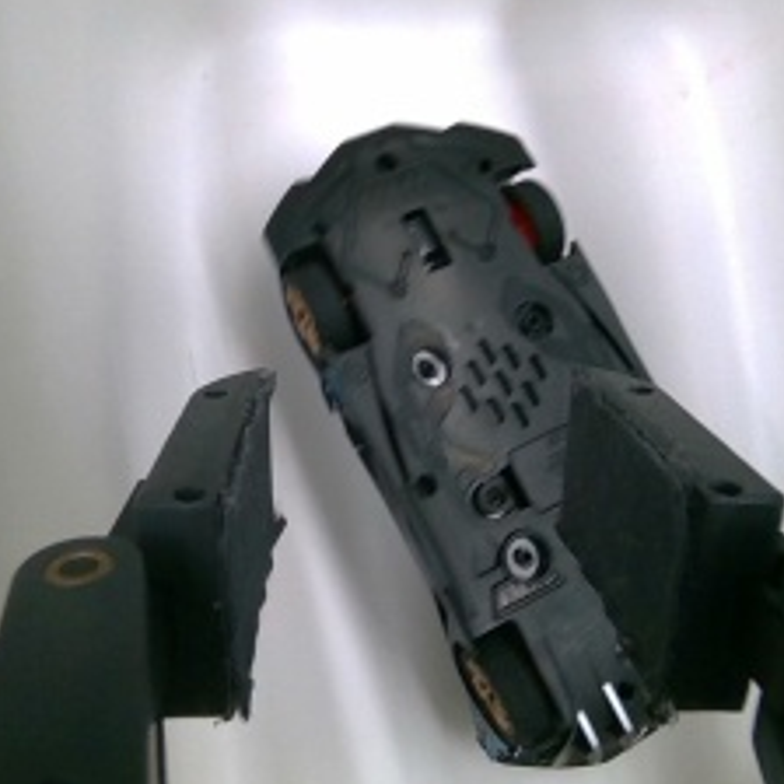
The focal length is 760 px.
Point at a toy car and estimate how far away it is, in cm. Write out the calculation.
Location: (453, 313)
Endpoints: (372, 134), (644, 733)
Apparent size = sqrt((644 - 372)^2 + (733 - 134)^2) = 658 px
True size ≈ 14.7 cm
Depth = focal length * true size / apparent size = 760 * 14.7 / 658 = 17.0 cm
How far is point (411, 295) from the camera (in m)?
0.17
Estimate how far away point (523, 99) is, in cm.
21.7
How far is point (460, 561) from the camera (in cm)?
16.6
